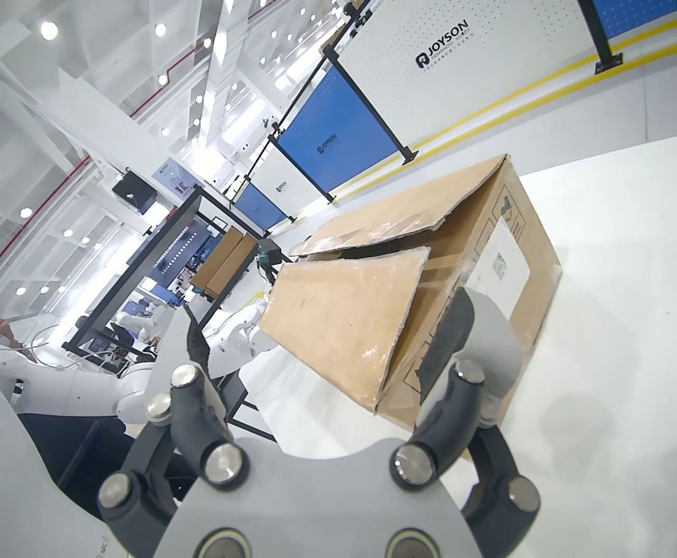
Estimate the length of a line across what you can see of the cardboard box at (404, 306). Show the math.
Physical size ≈ 28.8 cm
Endpoints: (300, 359), (547, 235)
Size in the image = √((547 − 300)² + (359 − 235)²) = 276 px
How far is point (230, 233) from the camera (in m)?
1.075
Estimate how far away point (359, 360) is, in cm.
20.4
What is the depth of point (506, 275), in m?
0.226
